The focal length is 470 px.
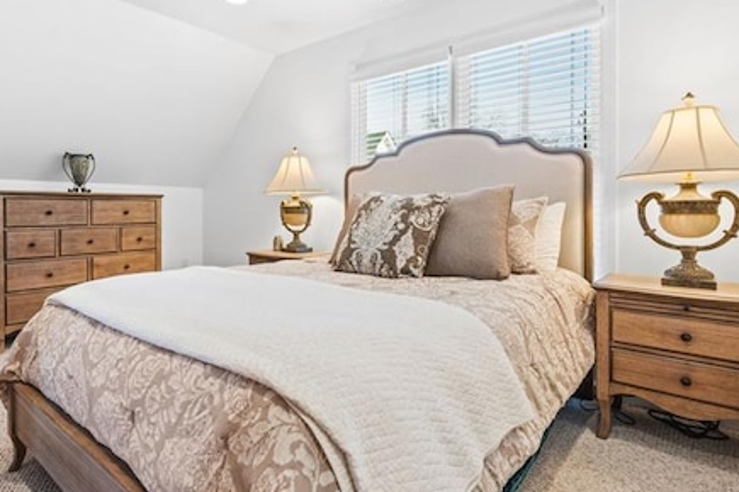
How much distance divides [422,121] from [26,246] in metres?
2.86

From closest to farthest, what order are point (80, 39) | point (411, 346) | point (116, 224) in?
point (411, 346)
point (80, 39)
point (116, 224)

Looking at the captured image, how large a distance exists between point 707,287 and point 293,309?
1680mm

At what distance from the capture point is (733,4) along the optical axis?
2212mm

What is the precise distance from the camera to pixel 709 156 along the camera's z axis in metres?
1.93

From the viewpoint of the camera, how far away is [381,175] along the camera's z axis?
3.20 metres

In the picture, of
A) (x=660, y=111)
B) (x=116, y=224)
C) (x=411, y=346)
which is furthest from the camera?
(x=116, y=224)

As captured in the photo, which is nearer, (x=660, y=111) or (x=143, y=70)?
(x=660, y=111)

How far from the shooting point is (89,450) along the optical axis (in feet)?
4.20

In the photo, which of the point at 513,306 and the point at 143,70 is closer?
the point at 513,306

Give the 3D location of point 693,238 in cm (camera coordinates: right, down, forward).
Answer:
(134, -4, 210)

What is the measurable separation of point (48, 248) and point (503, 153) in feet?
10.2

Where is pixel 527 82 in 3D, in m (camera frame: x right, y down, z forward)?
(0.90, -0.96, 2.78)

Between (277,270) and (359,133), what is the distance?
1.58 meters

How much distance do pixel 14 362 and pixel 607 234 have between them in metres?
2.74

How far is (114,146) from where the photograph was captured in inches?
146

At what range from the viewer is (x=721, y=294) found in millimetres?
1882

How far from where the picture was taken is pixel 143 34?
3.11 meters

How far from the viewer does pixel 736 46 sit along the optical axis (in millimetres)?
2217

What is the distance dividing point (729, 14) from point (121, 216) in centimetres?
391

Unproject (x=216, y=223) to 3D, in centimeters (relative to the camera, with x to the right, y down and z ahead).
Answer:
(-158, -24, 468)

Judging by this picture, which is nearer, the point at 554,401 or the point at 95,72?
the point at 554,401

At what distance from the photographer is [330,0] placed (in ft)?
9.75
